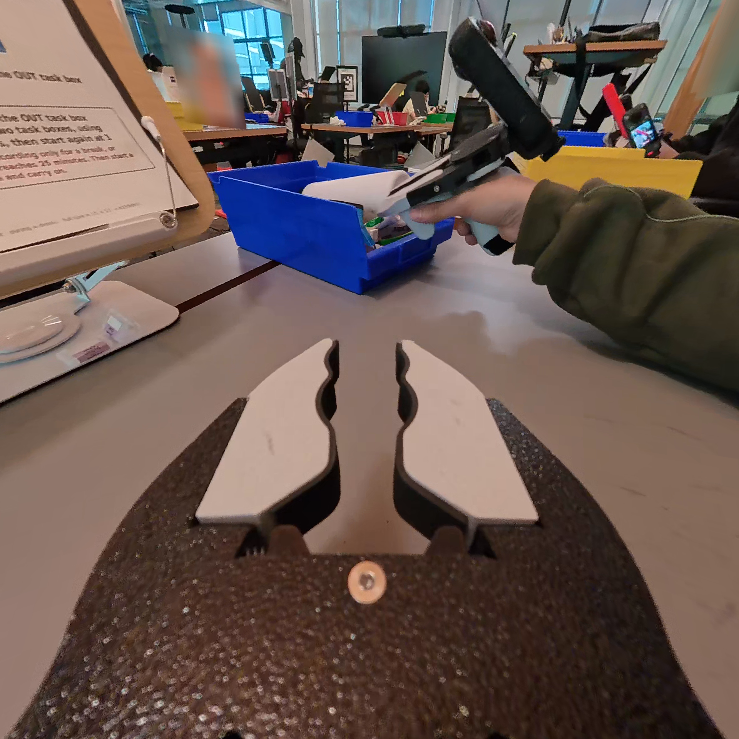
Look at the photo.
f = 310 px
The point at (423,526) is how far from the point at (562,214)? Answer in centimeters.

Somewhere around 30.7 cm.

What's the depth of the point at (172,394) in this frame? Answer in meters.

Approximately 0.247 m.

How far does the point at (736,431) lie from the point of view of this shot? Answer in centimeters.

Its depth is about 22.7 cm.

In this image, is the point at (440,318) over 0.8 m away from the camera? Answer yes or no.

No.

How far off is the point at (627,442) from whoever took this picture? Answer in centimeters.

I'd say 21.8 cm.

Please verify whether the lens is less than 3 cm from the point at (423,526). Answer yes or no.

No.

